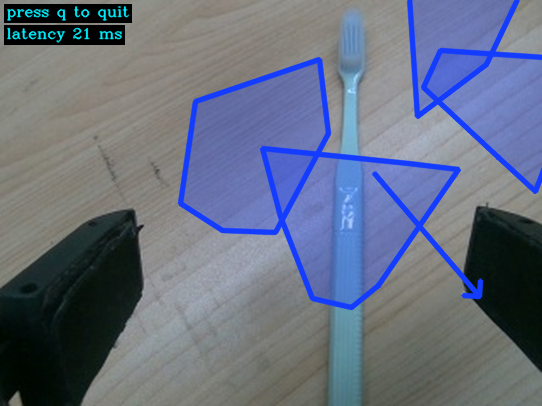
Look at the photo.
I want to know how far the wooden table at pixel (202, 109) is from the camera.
Approx. 7.3 inches
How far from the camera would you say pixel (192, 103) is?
Approx. 7.4 inches
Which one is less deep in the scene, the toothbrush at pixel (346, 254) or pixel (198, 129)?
The toothbrush at pixel (346, 254)
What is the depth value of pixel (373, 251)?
Approx. 6.1 inches
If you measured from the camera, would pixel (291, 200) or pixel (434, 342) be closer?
Pixel (434, 342)
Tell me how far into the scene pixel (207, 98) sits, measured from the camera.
Approx. 7.4 inches
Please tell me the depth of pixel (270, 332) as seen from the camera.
Approx. 6.1 inches
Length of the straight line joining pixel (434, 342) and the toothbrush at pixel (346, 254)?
Approx. 1.9 inches
